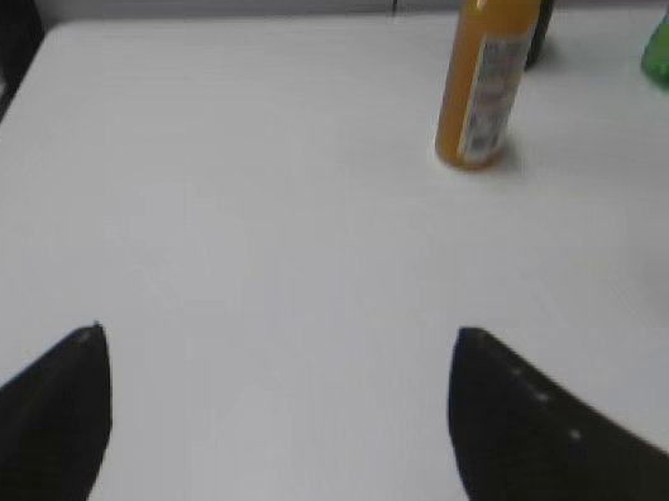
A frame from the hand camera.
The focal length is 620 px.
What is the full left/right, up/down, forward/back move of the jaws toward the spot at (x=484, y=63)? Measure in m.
0.154m right / 0.012m up / 0.365m forward

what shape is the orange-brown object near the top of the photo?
roughly a cylinder

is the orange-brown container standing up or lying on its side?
it's standing upright.

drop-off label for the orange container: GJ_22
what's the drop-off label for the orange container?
the drop-off label is GJ_22.

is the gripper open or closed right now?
it's open

